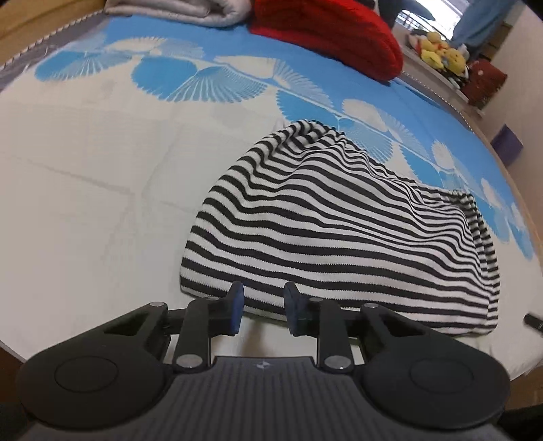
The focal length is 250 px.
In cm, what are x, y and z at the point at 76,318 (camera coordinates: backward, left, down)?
(-16.7, 17.0, 8.2)

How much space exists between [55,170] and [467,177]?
97.2 cm

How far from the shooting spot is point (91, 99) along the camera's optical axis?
302 millimetres

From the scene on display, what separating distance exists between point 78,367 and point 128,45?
2.214 ft

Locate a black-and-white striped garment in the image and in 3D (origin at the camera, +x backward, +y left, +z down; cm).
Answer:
(339, 237), at (-23.4, -6.9, 1.1)

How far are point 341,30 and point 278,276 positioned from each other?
824mm

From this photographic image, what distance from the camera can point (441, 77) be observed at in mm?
1037

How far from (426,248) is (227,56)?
1.819 feet

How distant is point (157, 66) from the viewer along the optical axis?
393 millimetres

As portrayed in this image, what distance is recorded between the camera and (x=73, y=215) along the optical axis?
0.693 feet

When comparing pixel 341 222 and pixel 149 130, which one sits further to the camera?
pixel 149 130

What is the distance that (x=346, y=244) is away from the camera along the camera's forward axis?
0.232 meters

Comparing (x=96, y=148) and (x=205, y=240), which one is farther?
(x=96, y=148)

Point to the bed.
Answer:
(85, 204)

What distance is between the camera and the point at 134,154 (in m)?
0.274

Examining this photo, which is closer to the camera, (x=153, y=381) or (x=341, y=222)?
(x=153, y=381)

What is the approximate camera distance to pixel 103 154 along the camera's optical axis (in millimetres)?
259

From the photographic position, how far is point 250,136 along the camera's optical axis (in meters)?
0.350

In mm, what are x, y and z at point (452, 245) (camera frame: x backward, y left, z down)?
(-275, -251, 26)
